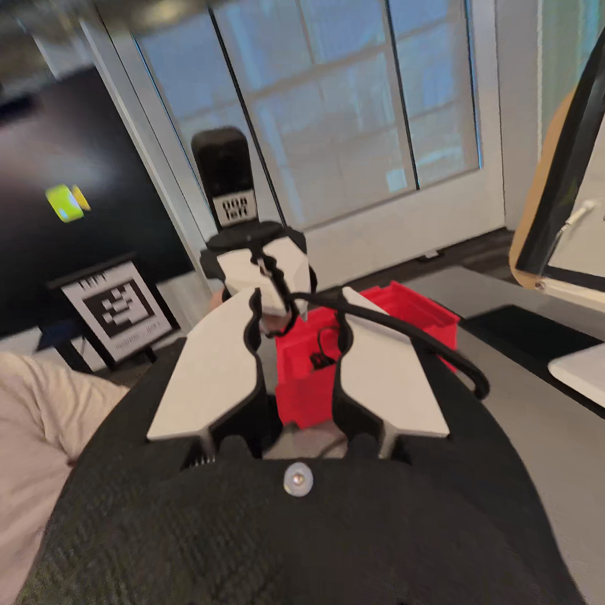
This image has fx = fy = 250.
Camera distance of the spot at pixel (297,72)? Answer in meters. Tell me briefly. 2.42 m, roughly.
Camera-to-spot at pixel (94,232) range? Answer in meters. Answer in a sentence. I'd say 1.31 m.
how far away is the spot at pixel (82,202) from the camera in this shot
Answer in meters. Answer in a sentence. Its depth is about 1.26 m.
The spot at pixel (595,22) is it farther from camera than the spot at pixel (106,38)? Yes
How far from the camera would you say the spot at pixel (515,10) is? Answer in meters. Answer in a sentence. Its depth is about 2.18 m.
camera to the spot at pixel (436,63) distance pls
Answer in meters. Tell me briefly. About 2.48 m from the camera.
